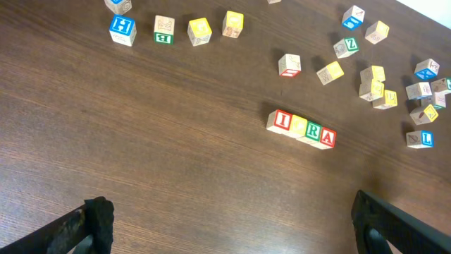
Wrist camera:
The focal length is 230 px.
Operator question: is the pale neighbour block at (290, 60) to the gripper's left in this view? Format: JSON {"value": false}
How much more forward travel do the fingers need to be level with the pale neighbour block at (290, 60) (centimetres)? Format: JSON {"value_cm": 35.8}
